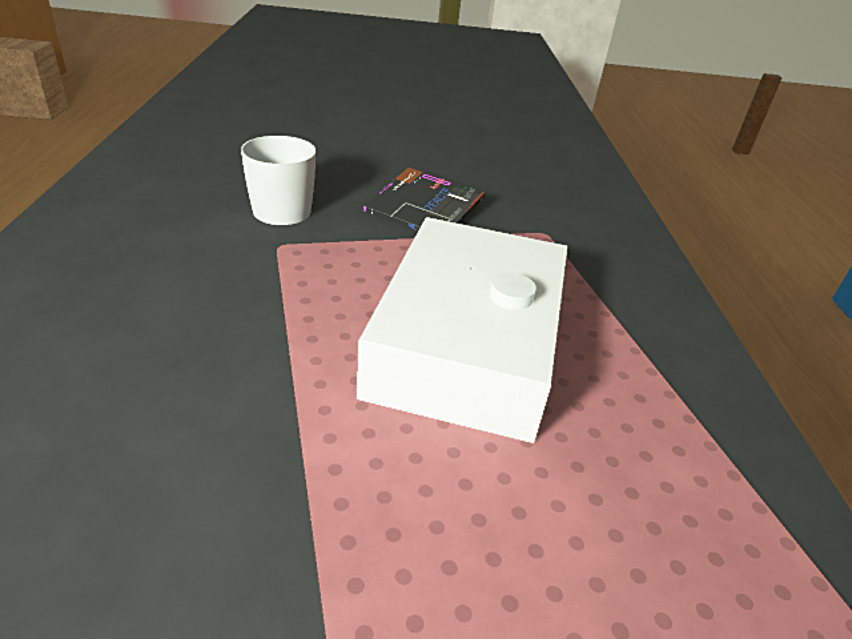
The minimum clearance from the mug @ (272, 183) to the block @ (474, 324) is 16 cm.
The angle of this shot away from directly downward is 53 deg.
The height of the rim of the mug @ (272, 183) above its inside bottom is 7 cm.
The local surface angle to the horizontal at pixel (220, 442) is 0 deg.
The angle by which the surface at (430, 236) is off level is 0 deg.
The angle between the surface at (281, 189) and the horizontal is 85 deg.
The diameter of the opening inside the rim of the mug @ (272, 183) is 8 cm.
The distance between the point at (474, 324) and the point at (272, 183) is 32 cm.
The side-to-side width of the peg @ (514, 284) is 4 cm.
